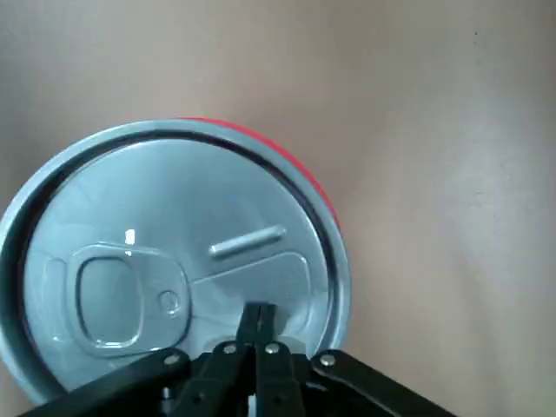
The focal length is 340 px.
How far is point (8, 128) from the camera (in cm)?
34.0
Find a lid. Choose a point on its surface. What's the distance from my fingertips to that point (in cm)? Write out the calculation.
Where the fingertips would meet: at (261, 322), depth ≈ 15.6 cm
Lid: at (172, 221), depth ≈ 15.5 cm
Ahead = object depth − fingertip depth = 15.5 − 15.6 = -0.1 cm
Right of the fingertips ≈ -4.1 cm
Down from the fingertips ≈ -4.7 cm
Total distance = √(ahead² + right² + down²) = √((-0.1)² + (-4.1)² + (-4.7)²) = 6.2 cm
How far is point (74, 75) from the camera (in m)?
0.34
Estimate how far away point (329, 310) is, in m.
0.16
